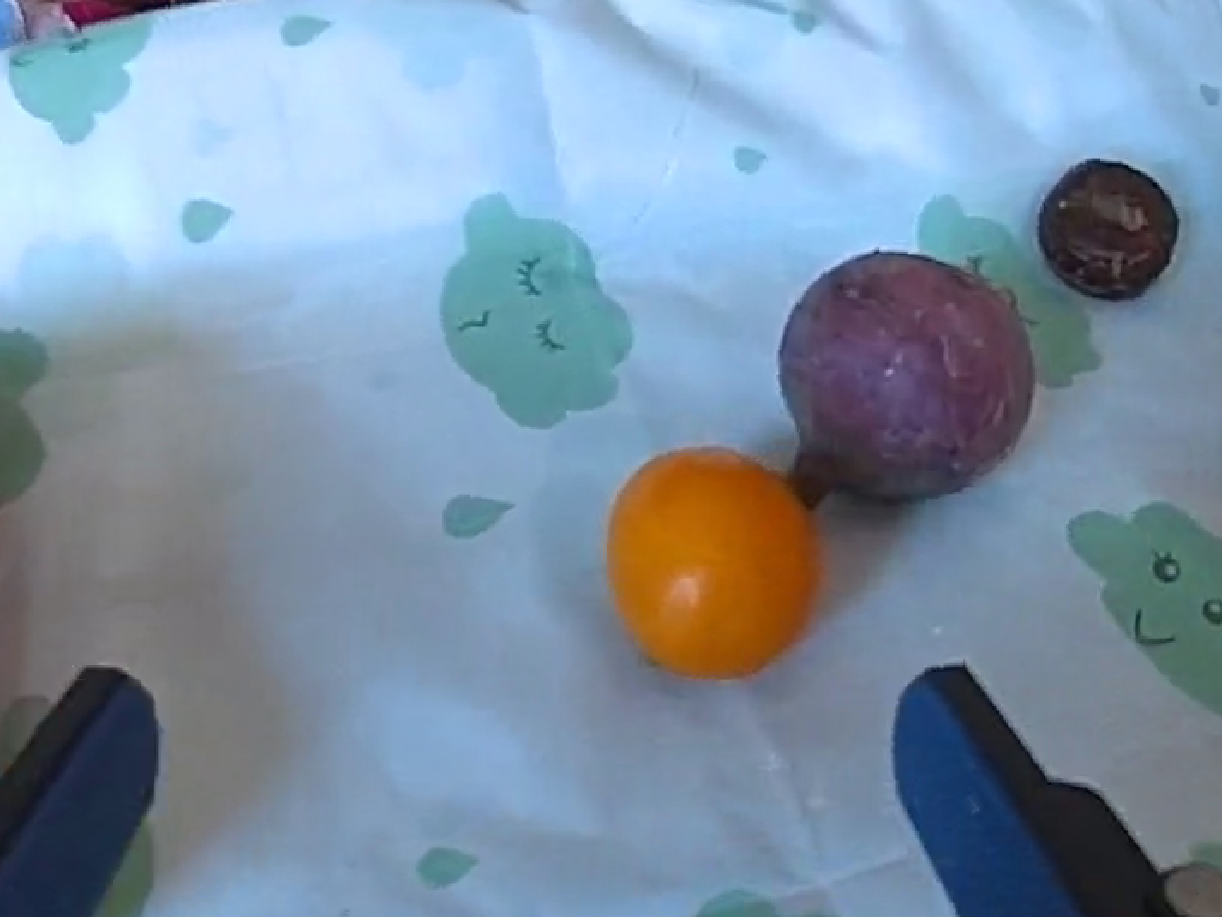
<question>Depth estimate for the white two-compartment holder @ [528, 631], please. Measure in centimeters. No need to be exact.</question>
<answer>I don't see any white two-compartment holder in this image.</answer>
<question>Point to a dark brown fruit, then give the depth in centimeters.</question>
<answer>[1104, 230], 24 cm</answer>
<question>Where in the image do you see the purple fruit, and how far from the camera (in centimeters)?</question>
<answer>[904, 374], 17 cm</answer>
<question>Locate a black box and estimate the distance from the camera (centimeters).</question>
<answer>I can't answer that: there isn't a black box in the photo.</answer>
